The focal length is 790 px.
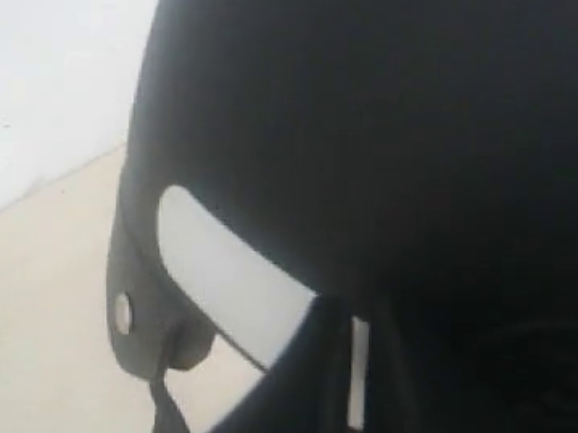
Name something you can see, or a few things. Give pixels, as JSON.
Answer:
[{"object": "helmet", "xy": [535, 61]}]

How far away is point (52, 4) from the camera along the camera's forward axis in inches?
25.33

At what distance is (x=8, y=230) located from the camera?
0.68 metres

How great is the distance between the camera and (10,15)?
627 millimetres

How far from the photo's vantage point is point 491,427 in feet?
0.26

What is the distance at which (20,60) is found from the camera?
0.65 metres

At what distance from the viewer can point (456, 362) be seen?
3.70 inches
